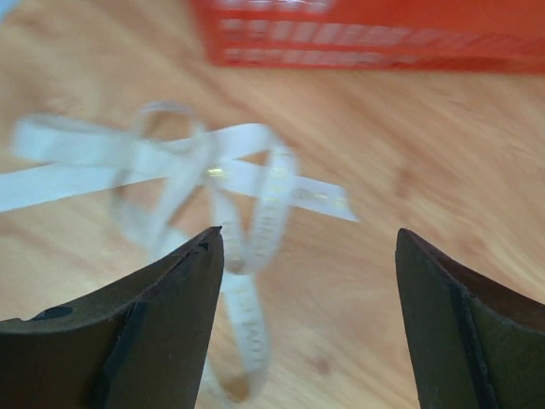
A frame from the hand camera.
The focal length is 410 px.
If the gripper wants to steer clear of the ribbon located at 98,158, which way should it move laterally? Right.
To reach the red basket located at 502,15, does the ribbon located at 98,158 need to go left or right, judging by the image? Right.
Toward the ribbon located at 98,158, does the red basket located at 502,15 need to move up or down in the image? Down.
